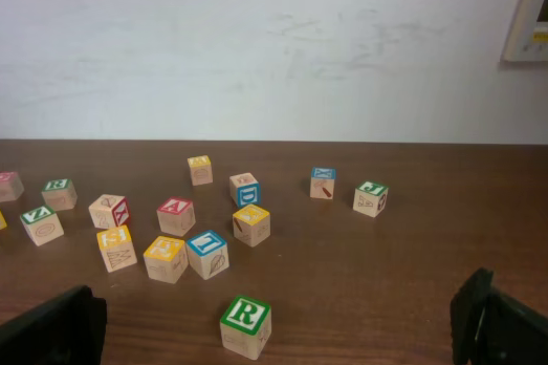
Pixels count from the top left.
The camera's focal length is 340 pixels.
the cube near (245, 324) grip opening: 41mm.
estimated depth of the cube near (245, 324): 251mm.
